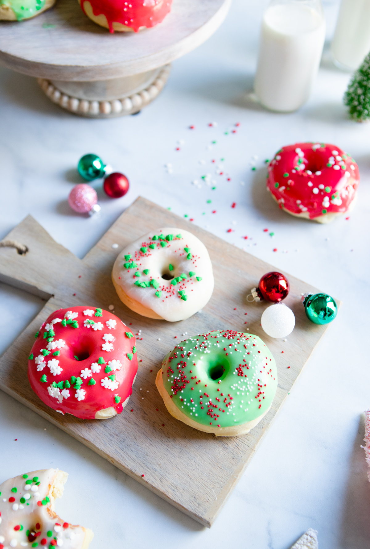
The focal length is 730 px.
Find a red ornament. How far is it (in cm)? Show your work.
Pixel: (271, 288)
Edges: (252, 295), (288, 281)
Size in pixels = sqrt((288 - 252)^2 + (295 - 281)^2) = 39 px
True size: about 3.0 cm
Depth = focal length * true size / size in pixels = 730 * 3.0 / 39 = 56.2 cm
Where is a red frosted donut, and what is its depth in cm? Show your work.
Pixel: (84, 363)
Edges: (67, 309), (100, 419)
Size in pixels = sqrt((100 - 67)^2 + (419 - 309)^2) = 115 px
True size: about 8.3 cm
Depth = focal length * true size / size in pixels = 730 * 8.3 / 115 = 52.7 cm
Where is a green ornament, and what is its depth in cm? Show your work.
Pixel: (319, 308)
Edges: (302, 297), (335, 317)
Size in pixels = sqrt((335 - 302)^2 + (317 - 297)^2) = 39 px
True size: about 2.9 cm
Depth = focal length * true size / size in pixels = 730 * 2.9 / 39 = 54.3 cm
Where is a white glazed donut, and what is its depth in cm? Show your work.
Pixel: (164, 275)
Edges: (112, 276), (212, 274)
Size in pixels = sqrt((212 - 112)^2 + (276 - 274)^2) = 100 px
True size: about 7.8 cm
Depth = focal length * true size / size in pixels = 730 * 7.8 / 100 = 56.9 cm
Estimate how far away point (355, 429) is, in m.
0.56
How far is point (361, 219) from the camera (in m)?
0.64
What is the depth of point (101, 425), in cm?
53.5
